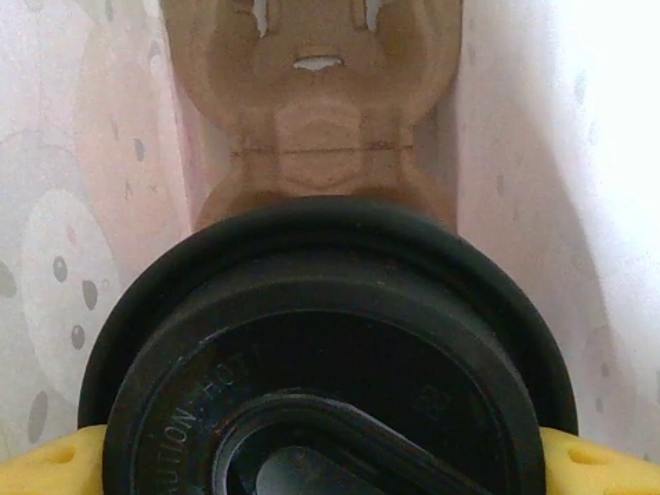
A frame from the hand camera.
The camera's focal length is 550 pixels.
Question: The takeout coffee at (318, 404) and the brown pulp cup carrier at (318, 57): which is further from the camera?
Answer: the brown pulp cup carrier

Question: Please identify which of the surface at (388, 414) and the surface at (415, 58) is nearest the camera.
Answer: the surface at (388, 414)

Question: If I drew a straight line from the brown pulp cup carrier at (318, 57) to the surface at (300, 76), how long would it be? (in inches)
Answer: 0.7 inches

